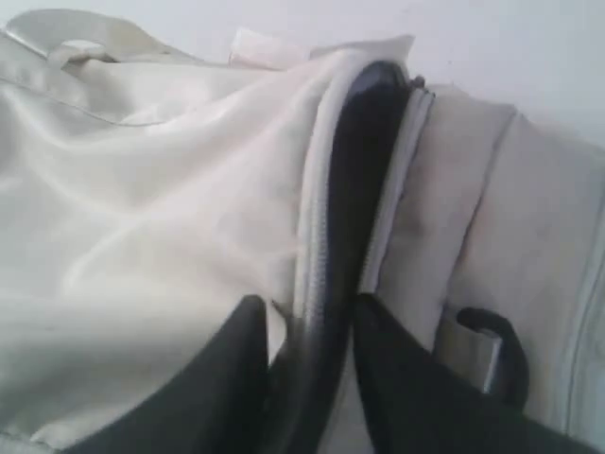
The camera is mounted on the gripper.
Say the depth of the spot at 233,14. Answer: 52.1 cm
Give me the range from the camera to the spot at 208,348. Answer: 9.1 cm
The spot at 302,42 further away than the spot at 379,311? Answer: yes
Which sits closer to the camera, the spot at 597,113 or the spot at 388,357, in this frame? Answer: the spot at 388,357
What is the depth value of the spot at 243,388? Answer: 8.7 cm
